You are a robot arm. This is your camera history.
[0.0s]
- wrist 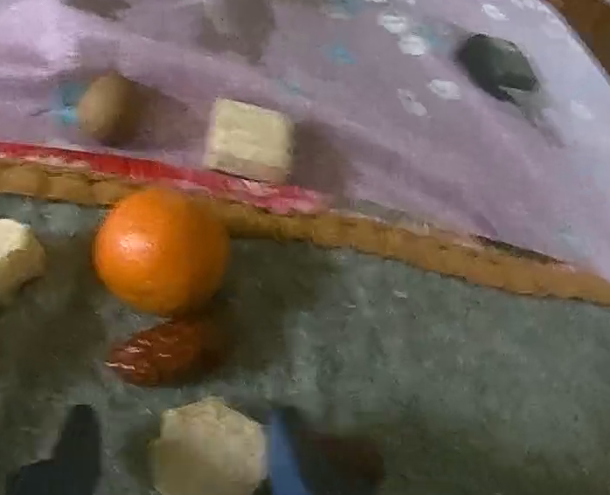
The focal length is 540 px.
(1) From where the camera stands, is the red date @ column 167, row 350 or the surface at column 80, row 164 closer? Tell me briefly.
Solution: The red date @ column 167, row 350 is nearer.
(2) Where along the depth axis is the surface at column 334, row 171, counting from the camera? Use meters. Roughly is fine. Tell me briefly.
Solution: Roughly 0.21 m from the viewpoint.
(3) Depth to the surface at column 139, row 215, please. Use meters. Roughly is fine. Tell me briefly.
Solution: Close to 0.13 m.
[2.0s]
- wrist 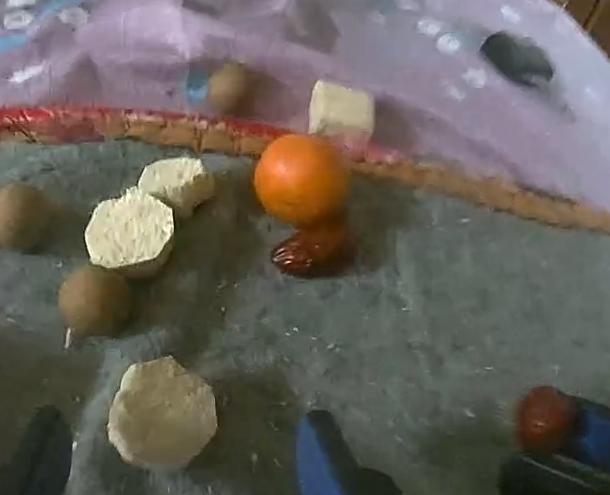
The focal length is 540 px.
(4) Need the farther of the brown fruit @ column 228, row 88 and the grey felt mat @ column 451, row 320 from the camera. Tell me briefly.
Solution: The farther one is the brown fruit.
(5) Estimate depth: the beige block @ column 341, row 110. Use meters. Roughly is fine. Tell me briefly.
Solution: It's about 0.25 m away.
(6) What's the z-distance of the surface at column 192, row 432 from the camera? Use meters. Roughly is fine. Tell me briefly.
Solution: 0.13 m or so.
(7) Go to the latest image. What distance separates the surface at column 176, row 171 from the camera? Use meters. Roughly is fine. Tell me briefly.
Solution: Approximately 0.19 m.
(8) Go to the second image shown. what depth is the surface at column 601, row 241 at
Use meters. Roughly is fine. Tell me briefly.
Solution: Depth: 0.28 m.
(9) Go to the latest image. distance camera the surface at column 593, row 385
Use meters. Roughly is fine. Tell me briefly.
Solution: Roughly 0.21 m.
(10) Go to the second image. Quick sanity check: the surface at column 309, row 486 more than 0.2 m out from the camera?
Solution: No.
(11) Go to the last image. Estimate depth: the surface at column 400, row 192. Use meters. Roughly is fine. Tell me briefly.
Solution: 0.24 m from the camera.
